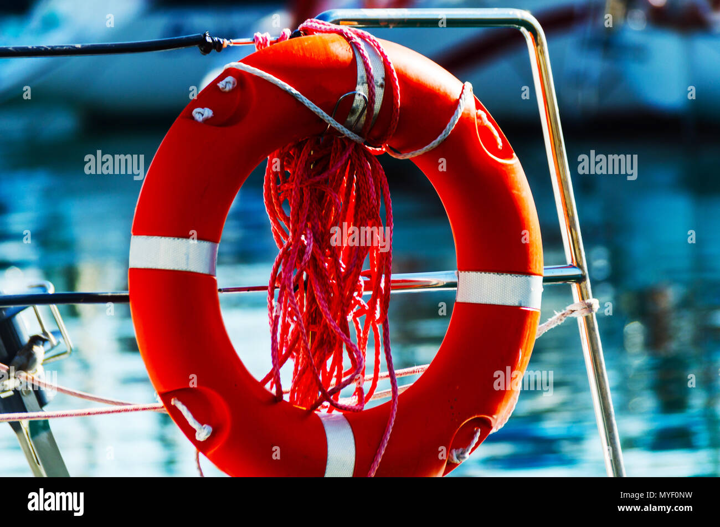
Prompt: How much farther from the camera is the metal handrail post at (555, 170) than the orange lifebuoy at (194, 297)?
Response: 32 cm

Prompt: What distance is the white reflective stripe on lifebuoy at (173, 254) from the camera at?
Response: 197 cm

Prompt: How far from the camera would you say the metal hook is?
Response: 205 cm

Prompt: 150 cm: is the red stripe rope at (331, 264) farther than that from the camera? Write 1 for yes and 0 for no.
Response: 1

